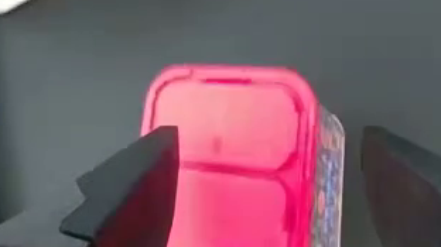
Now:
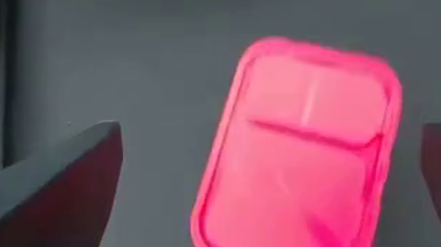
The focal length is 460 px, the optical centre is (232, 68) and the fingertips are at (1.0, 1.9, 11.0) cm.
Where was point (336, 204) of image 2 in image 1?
[258, 239]
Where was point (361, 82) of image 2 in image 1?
[270, 98]
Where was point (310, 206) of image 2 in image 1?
[236, 245]
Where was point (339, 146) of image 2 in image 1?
[255, 173]
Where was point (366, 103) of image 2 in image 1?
[278, 120]
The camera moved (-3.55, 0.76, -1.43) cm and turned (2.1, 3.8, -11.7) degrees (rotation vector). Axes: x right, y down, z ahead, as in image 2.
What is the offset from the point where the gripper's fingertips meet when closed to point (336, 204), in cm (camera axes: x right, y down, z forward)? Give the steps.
Match in image 1: (258, 239)
Lens distortion: small
Without the rotation = (258, 239) rotated by (-2.1, -3.8, 11.7) degrees = (190, 257)
Parallax in x = 190 - 336 = -146 px
Pixels from centre = 190 - 232 = -42 px
Depth = (focal length * move right - pixels from centre * move ahead) / parallax = (460 * (-3.55) - (-42) * (-1.43)) / (-146) = (-1633 - 60.06) / (-146) = -1693.06 / (-146) = 11.6 cm
Right of the camera = (x - centre x) * depth / focal length = (336 - 232) * 11.6 / 460 = 2.6 cm
Down from the camera = (y - centre y) * depth / focal length = (204 - 68) * 11.6 / 460 = 3.4 cm
From the fingertips = (right, down, depth) - fingertips = (2.6, 3.4, 11.6) - (1.0, 1.9, 11.0) = (1.6, 1.5, 0.6) cm
Between the fingers? maybe
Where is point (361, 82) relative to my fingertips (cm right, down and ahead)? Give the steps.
Match in image 1: (270, 98)
Lens distortion: small
Without the rotation = (270, 98) rotated by (-2.1, -3.8, 11.7) degrees = (231, 119)
Parallax in x = 231 - 361 = -130 px
Pixels from centre = 231 - 232 = -1 px
Depth = (focal length * move right - pixels from centre * move ahead) / parallax = (460 * (-3.55) - (-1) * (-1.43)) / (-130) = (-1633 - 1.43) / (-130) = -1634.43 / (-130) = 12.6 cm
Right of the camera = (x - centre x) * depth / focal length = (361 - 232) * 12.6 / 460 = 3.5 cm
Down from the camera = (y - centre y) * depth / focal length = (82 - 68) * 12.6 / 460 = 0.4 cm
From the fingertips = (right, down, depth) - fingertips = (3.5, 0.4, 12.6) - (1.0, 1.9, 11.0) = (2.5, -1.5, 1.6) cm
Between the fingers? no
